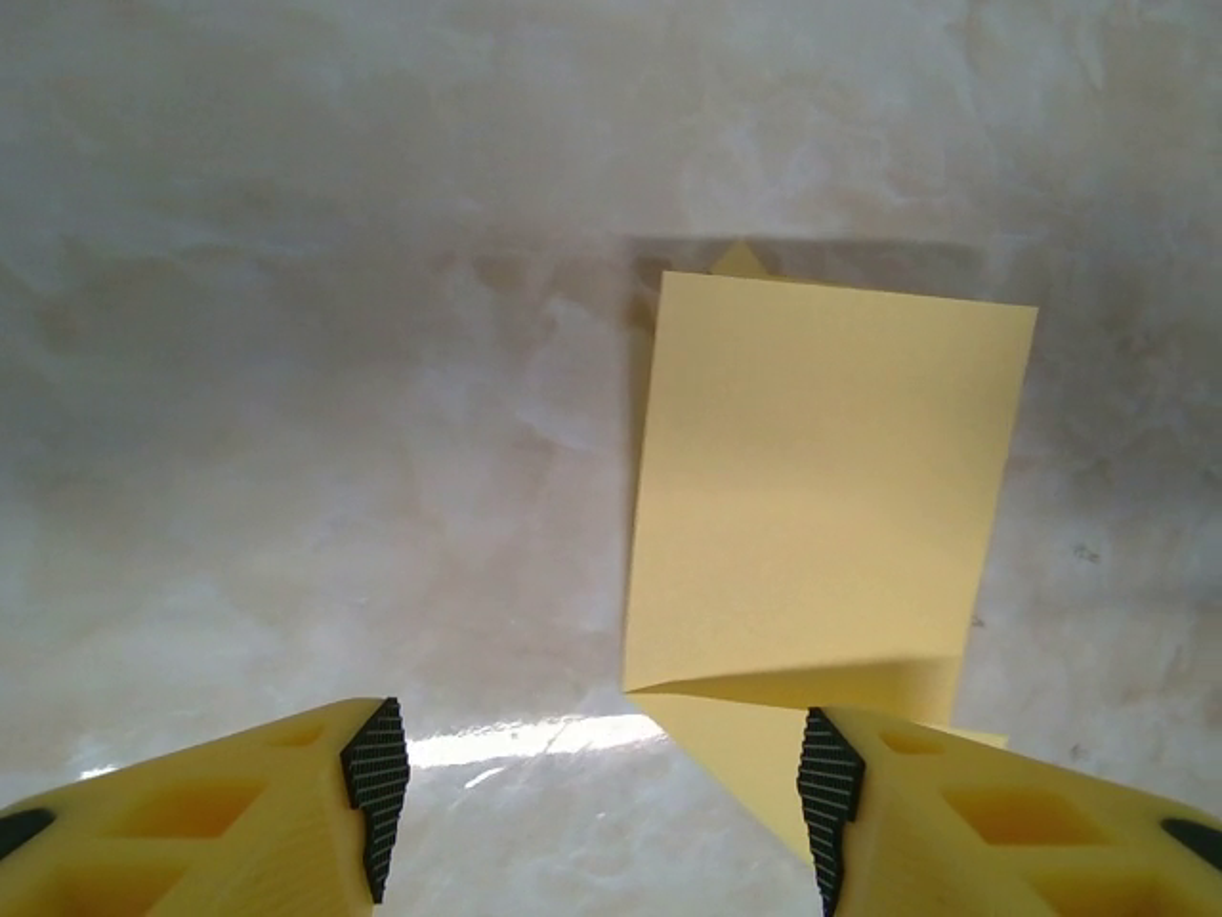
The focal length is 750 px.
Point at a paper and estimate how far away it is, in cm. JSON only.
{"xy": [829, 425], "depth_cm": 17.2}
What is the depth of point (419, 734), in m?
0.160
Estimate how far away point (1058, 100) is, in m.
0.212
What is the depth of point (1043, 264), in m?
0.218
